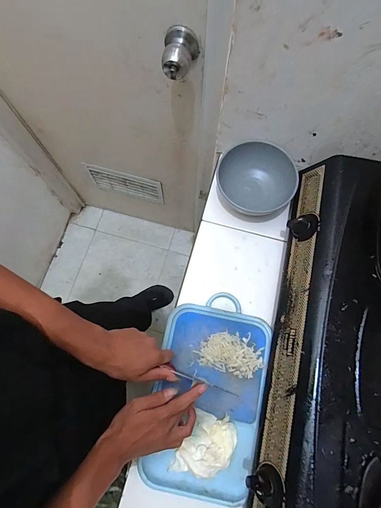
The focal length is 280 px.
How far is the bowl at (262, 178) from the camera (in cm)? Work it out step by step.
Edges: (216, 178), (299, 178)
Actual size ≈ 18.1 cm
Size in pixels = 299 − 216 = 83 px
Distance = focal length × actual size ÷ size in pixels = 280 × 18.1 ÷ 83 = 61.1 cm
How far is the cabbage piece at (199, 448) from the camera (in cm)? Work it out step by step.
Edges: (226, 415), (202, 478)
Actual size ≈ 11.5 cm
Size in pixels = √((226 − 202)² + (478 − 415)²) = 67 px
Distance = focal length × actual size ÷ size in pixels = 280 × 11.5 ÷ 67 = 48.1 cm
